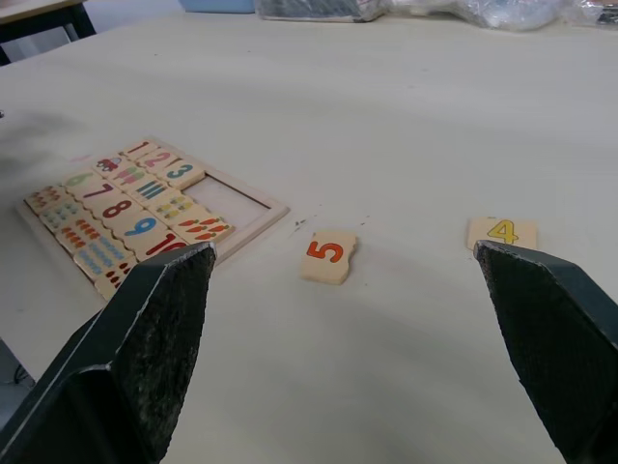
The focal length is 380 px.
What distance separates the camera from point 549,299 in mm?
72

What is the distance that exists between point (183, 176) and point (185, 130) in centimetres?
9.7

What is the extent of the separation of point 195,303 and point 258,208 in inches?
6.92

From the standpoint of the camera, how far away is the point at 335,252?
216 mm

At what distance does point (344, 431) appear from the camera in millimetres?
145

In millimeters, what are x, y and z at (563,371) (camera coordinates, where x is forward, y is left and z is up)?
(68, -48, -26)

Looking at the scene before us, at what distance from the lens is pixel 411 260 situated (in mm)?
206

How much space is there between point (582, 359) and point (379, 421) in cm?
9.9

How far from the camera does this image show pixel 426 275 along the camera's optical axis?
19.7cm

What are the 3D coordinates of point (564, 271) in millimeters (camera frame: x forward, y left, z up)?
(73, -51, -8)

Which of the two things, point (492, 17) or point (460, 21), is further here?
point (460, 21)

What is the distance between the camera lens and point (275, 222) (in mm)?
246

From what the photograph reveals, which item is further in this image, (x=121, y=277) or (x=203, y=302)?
(x=121, y=277)

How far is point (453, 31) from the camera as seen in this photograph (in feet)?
1.659

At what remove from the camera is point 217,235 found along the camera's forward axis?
24.0cm

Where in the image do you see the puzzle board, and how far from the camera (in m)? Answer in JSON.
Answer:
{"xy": [254, 230], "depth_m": 0.244}

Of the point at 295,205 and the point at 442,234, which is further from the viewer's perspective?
the point at 295,205

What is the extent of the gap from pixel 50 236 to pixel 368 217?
0.226 meters
